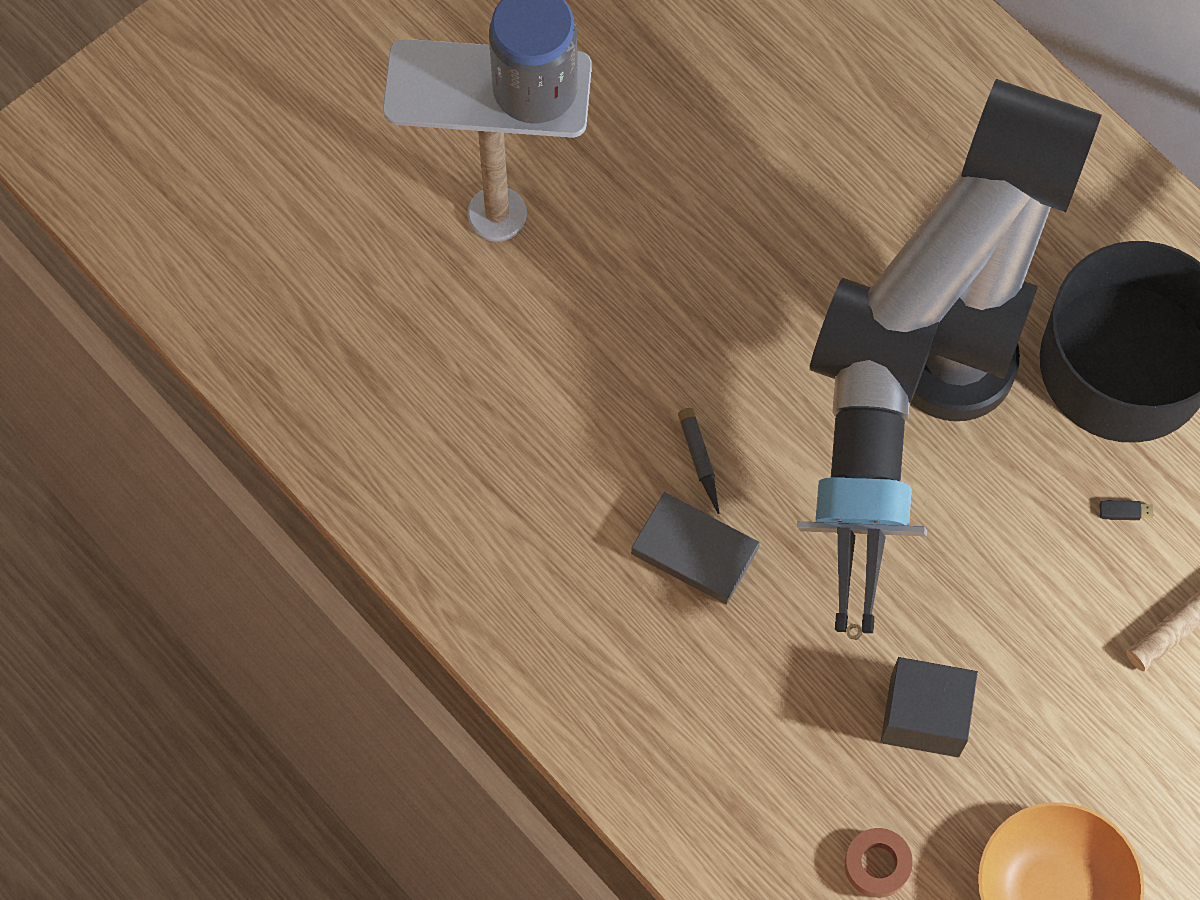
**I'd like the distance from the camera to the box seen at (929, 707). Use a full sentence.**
The z-distance from the camera to the box seen at (929, 707) is 2.39 m.

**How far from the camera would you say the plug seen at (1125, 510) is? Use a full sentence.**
The camera depth at the plug seen at (1125, 510) is 2.51 m.

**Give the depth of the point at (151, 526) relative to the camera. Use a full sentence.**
The range from the camera to the point at (151, 526) is 2.73 m.

